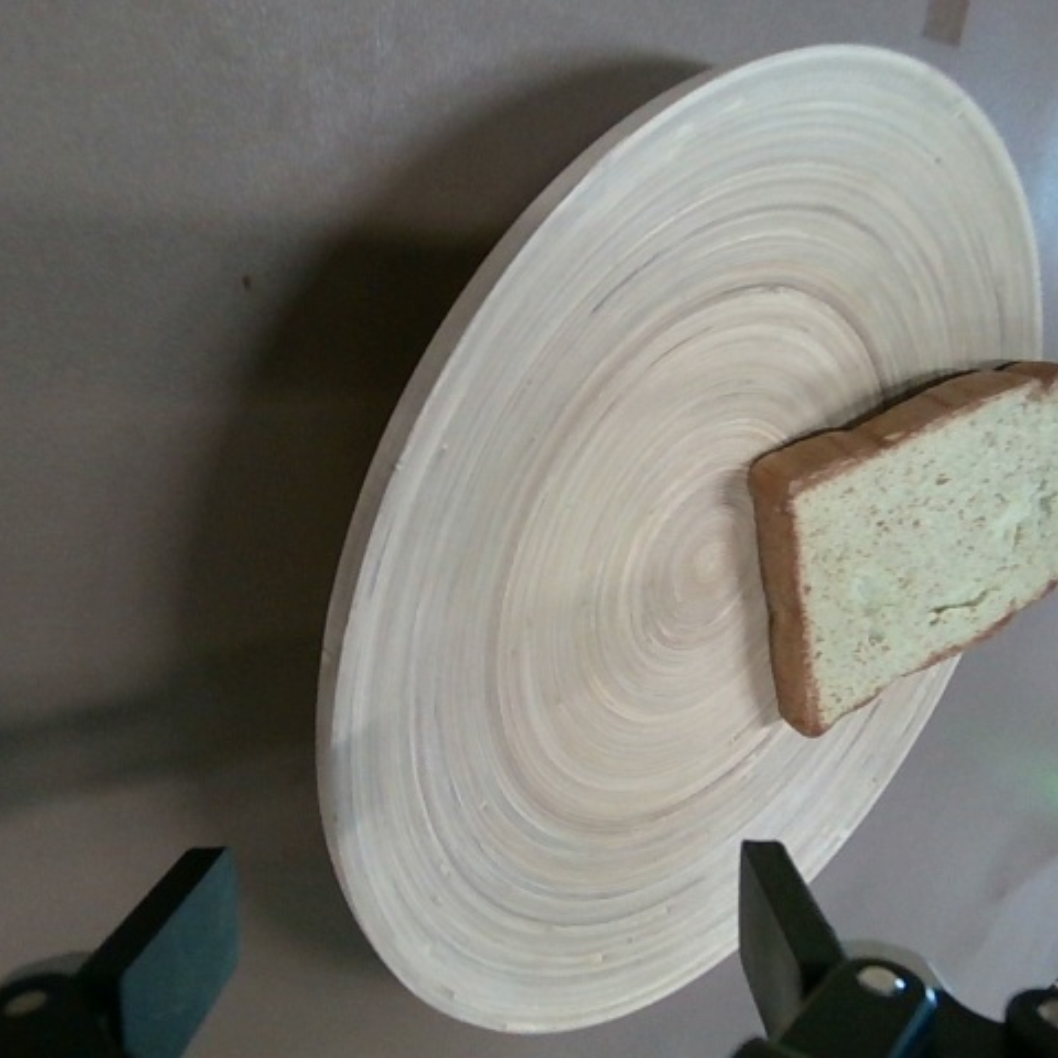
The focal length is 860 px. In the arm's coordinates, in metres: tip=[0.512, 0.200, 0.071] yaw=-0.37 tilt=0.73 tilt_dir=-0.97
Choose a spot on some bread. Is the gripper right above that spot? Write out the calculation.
Bread: pixel (918, 523)
Where the gripper would land: (395, 753)
Gap right in the picture ≈ 0.201 m
Gap up in the picture ≈ -0.002 m
Picture right, in the arm's axes = (cos(yaw), sin(yaw)) = (cos(-0.37), sin(-0.37)) = (0.932, -0.362)
Picture up, in the arm's axes = (-sin(yaw), cos(yaw)) = (0.362, 0.932)
Move = gap right × picture right + gap up × picture up = 0.201 × (0.932, -0.362) + (-0.002) × (0.362, 0.932) = (0.187, -0.075) m
Goal = tip + move = (0.512, 0.200) + (0.187, -0.075) = (0.699, 0.125) m
Length of the move = √(0.187² + (-0.075)²) = 0.201 m
Lined up (within 0.02 m)? 0.201 ≥ 0.02, so no
